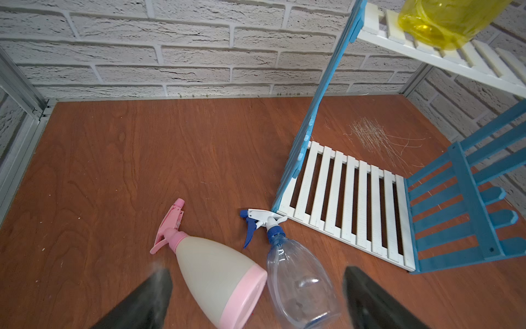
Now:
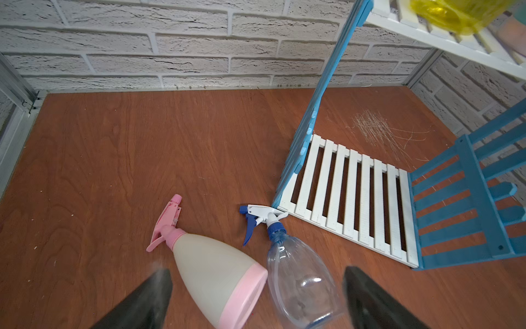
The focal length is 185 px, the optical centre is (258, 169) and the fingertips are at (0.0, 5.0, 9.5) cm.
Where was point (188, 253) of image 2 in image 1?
[190, 255]
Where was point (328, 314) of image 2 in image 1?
[325, 314]
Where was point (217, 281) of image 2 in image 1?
[218, 281]
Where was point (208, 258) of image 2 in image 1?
[210, 259]
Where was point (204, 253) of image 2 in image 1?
[206, 255]
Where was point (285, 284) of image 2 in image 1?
[284, 285]
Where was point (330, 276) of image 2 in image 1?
[327, 278]
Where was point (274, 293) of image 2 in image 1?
[274, 294]
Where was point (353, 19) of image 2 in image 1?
[346, 35]
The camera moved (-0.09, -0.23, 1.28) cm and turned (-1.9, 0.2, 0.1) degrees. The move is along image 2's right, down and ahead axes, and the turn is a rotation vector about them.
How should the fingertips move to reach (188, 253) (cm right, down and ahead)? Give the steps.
Same point in image 1: (190, 255)
Lens distortion: small
Without the rotation = (190, 255) rotated by (1.9, -0.2, -0.1) degrees = (190, 248)
Disparity in y = 248 - 253 = -5 px, too small to triangulate
Estimated depth ≈ 25.1 cm
Right of the camera ≈ -9.5 cm
Down from the camera ≈ 10.6 cm
From the fingertips = (right, down, depth) - fingertips = (-9.5, 10.6, 25.1) - (0.0, 5.0, 9.5) = (-9.5, 5.6, 15.6) cm
Between the fingers? no
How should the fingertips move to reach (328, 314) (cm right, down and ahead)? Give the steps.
Same point in image 1: (325, 314)
Lens distortion: small
Without the rotation = (325, 314) rotated by (1.9, -0.2, -0.1) degrees = (323, 304)
Disparity in y = 304 - 314 = -10 px
Pixels from centre = 304 - 169 = 135 px
Depth = (focal length × move down - pixels from centre × move ahead) / disparity = (185 × (-0.23) - 135 × 1.28) / (-10) = (-42.55 - 172.8) / (-10) = -215.35 / (-10) = 21.5 cm
Right of the camera ≈ 8.1 cm
Down from the camera ≈ 15.8 cm
From the fingertips = (right, down, depth) - fingertips = (8.1, 15.8, 21.5) - (0.0, 5.0, 9.5) = (8.1, 10.8, 12.0) cm
Between the fingers? no
